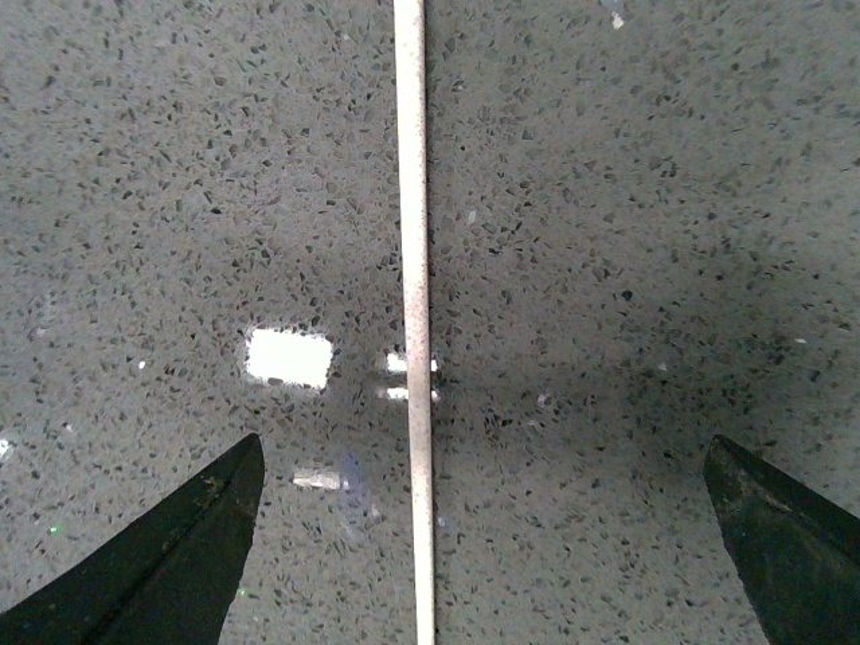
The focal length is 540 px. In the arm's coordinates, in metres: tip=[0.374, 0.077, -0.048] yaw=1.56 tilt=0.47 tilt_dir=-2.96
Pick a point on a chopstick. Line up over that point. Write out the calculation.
Chopstick: at (414, 324)
Spot straight below the gripper: (475, 399)
Offset right in the image ≈ -0.016 m
Offset up in the image ≈ 0.021 m
Image right, in the arm's axes = (cos(yaw), sin(yaw)) = (cos(1.56), sin(1.56)) = (0.011, 1.000)
Image up, in the arm's axes = (-sin(yaw), cos(yaw)) = (-1.000, 0.011)
Move = offset right · image right + offset up · image up = -0.016 · (0.011, 1.000) + 0.021 · (-1.000, 0.011) = (-0.021, -0.016) m
Target = tip + move = (0.374, 0.077) + (-0.021, -0.016) = (0.353, 0.061) m
Distance to move = √((-0.021)² + (-0.016)²) = 0.026 m
Lined up before moving (within 0.02 m)? 0.026 ≥ 0.02, so no
